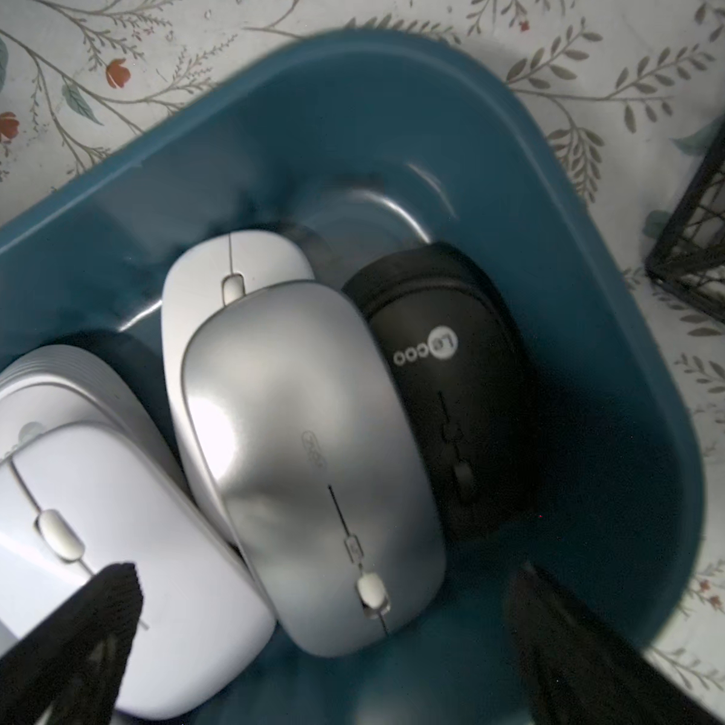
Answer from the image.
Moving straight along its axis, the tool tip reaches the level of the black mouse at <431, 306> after 58 millimeters.
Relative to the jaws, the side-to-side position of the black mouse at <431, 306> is 32 millimeters right.
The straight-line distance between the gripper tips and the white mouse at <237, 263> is 92 millimeters.
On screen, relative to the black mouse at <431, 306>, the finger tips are lower.
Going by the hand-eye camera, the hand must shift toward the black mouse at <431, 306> up.
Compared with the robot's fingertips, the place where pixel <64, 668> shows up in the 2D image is lower.
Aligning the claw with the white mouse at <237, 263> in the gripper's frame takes 30 millimeters left and 53 millimeters up.
